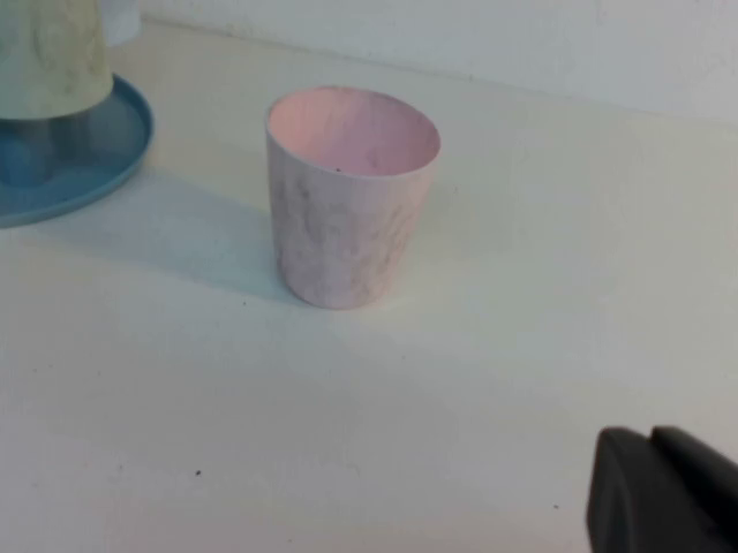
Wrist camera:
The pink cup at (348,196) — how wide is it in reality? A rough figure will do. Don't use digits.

three inches

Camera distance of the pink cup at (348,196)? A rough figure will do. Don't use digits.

twelve inches

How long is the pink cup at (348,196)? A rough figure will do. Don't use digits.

four inches

